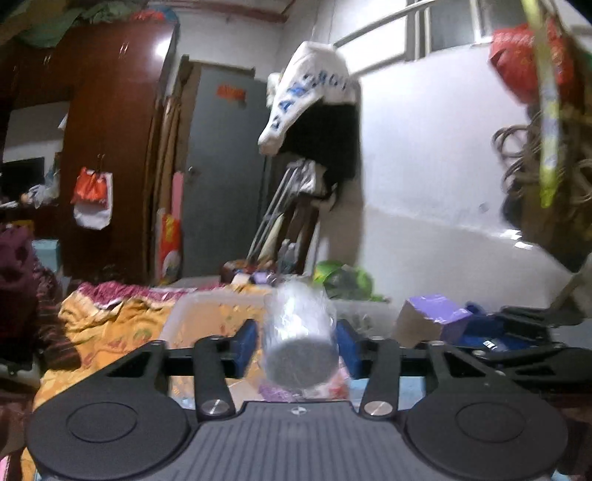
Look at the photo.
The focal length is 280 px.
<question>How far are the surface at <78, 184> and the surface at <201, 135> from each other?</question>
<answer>1.13 m</answer>
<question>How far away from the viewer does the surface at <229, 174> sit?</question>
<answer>2.36 m</answer>
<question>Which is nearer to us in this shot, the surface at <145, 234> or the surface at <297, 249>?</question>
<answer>The surface at <297, 249></answer>
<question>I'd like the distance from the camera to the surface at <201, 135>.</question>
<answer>2.13 m</answer>
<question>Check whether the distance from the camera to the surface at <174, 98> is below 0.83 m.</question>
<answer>No</answer>
